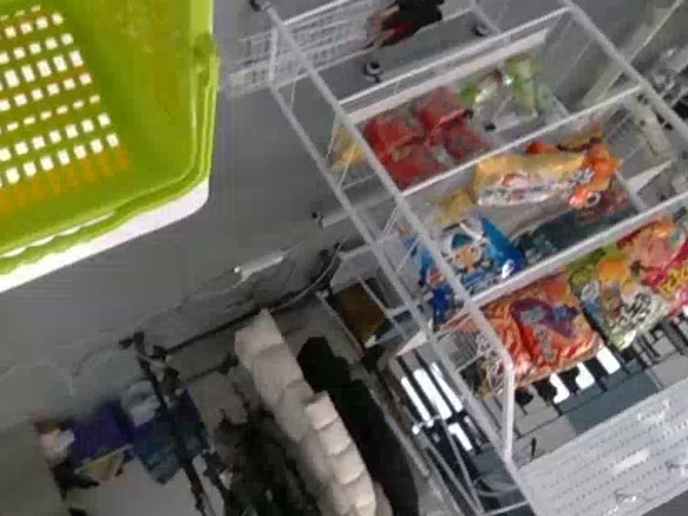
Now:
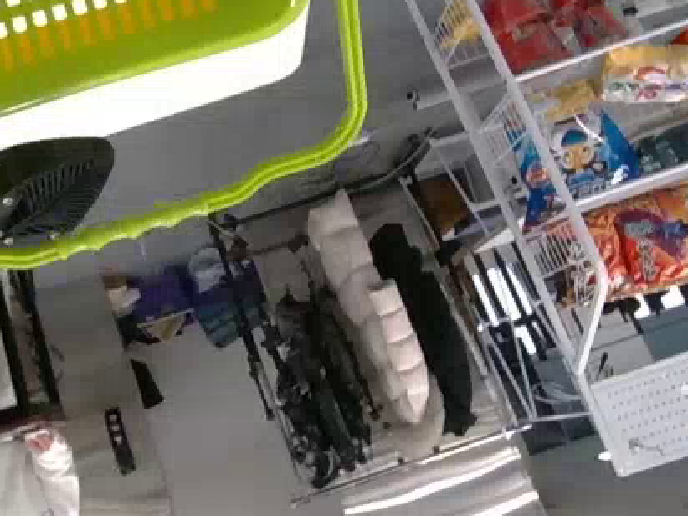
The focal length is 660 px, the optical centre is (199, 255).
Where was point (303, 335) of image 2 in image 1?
[245, 459]
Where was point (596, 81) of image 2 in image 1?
[471, 189]
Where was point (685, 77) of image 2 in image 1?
[543, 180]
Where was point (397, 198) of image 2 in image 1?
[317, 312]
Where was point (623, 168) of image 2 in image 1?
[509, 263]
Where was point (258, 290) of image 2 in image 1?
[195, 419]
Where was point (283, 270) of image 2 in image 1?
[217, 395]
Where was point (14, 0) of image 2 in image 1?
out of view
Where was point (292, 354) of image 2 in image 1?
[235, 480]
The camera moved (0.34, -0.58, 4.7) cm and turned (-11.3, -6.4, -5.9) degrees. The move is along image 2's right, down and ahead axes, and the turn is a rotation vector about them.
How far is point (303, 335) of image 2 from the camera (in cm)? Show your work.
In image 1: (245, 459)
Lens distortion: small
Without the rotation = (245, 459) rotated by (11.3, 6.4, 5.9) degrees = (302, 332)
Disparity in y = 332 - 335 = -3 px, too small to triangulate
Estimated depth ≈ 311.5 cm
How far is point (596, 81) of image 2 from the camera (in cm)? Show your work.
In image 1: (471, 189)
Lens distortion: small
Without the rotation = (471, 189) rotated by (11.3, 6.4, 5.9) degrees = (587, 81)
Disparity in x = 587 - 596 = -9 px, too small to triangulate
Estimated depth ≈ 140.0 cm
